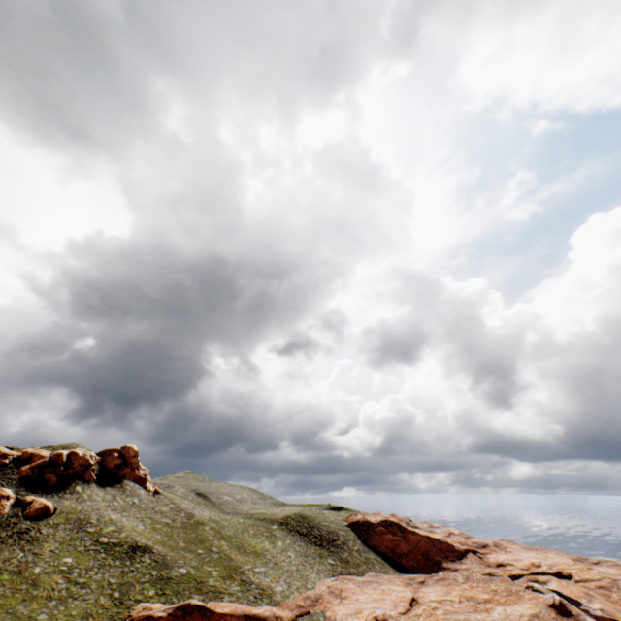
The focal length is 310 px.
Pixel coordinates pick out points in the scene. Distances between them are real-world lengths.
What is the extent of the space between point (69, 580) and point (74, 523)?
12028mm

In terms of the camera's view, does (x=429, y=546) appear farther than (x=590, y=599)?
Yes

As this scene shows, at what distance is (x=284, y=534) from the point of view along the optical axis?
64.0 metres

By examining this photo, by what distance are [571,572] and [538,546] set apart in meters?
24.5

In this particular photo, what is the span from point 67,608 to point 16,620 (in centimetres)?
477

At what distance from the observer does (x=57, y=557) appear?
131 ft

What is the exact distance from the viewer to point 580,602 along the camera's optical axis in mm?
45125

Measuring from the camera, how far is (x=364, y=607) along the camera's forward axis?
42.2 m

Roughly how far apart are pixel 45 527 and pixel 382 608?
4773cm

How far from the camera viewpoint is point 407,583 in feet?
168

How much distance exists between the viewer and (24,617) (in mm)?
30484

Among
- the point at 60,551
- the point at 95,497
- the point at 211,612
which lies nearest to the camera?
the point at 211,612

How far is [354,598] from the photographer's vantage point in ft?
149

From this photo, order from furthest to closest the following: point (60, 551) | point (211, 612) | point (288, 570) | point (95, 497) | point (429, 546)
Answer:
point (429, 546)
point (95, 497)
point (288, 570)
point (60, 551)
point (211, 612)

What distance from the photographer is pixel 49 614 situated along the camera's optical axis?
105 ft

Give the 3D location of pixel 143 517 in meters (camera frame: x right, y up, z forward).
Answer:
(-29.90, -37.01, 55.47)

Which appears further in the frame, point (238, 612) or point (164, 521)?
point (164, 521)

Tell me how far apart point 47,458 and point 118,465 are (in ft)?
44.5

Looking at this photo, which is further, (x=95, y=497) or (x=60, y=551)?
(x=95, y=497)

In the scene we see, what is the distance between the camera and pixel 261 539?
59906mm

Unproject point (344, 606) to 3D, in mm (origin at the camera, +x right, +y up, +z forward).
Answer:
(4760, -40962, 42906)

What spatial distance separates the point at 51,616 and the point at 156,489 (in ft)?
118

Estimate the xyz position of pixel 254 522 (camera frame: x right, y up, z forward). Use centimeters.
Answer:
(-1208, -4592, 6725)
